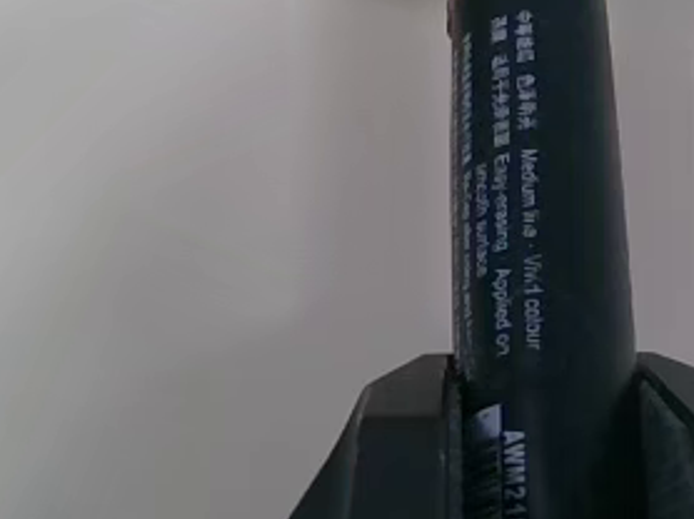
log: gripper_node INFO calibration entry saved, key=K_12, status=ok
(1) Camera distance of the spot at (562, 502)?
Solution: It's 7.7 cm away.
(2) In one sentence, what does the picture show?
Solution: A close-up of a dark, pen-shaped object with white lettering, gripped between black fingers against a plain pale background.
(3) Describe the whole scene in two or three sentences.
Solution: A dark, marker-like cylinder with white printed text in Chinese and English is held upright in the view between two black gripper fingers. Behind it is a plain, pale grey surface with soft shading.
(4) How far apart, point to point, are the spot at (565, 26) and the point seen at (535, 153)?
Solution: It comes to 1.6 cm.
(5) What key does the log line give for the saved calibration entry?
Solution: K_12
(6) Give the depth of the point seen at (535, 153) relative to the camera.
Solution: 9.4 cm.
